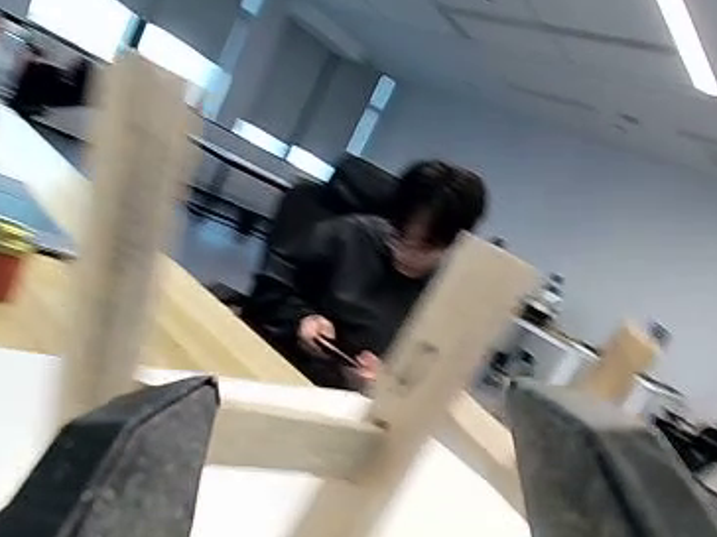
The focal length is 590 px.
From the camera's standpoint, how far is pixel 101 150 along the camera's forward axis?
15.8 cm

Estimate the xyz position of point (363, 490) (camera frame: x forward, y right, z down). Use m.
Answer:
(0.251, 0.002, 0.097)

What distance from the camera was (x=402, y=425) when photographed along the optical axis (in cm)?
24.6

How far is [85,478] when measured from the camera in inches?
2.37

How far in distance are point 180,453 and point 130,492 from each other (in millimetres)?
16

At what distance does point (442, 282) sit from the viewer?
25.3 cm

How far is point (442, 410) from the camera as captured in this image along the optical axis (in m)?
0.242

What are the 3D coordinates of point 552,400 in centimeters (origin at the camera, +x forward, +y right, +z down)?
(8.1, 2.7, 1.8)

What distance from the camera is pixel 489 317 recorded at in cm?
23.5

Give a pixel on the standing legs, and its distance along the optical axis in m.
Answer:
(392, 429), 0.248 m

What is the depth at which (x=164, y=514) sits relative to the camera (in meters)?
0.074

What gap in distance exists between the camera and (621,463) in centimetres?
6.4
